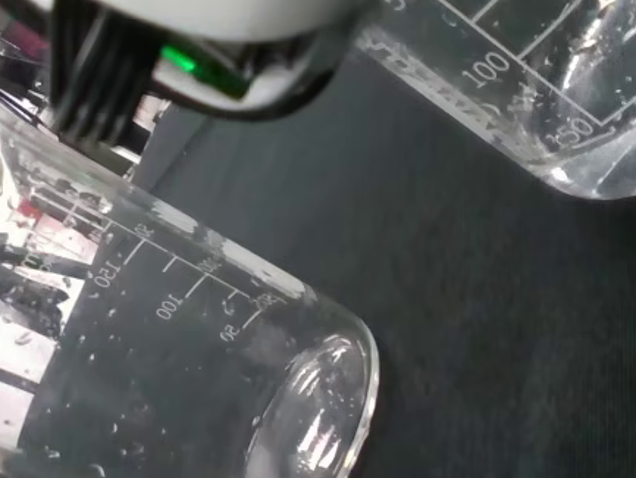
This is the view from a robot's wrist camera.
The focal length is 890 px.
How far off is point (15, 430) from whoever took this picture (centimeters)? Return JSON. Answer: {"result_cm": 16.3}
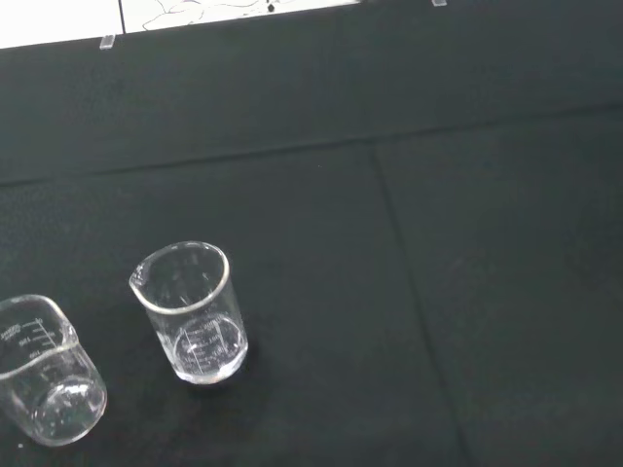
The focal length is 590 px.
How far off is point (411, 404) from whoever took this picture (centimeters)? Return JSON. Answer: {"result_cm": 44.2}
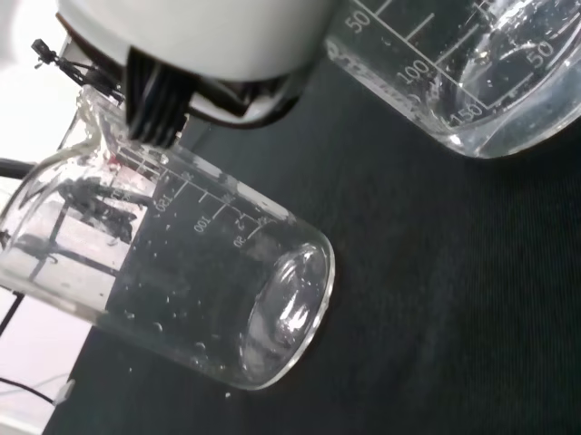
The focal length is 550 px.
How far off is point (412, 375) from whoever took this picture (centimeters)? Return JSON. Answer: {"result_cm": 13.1}
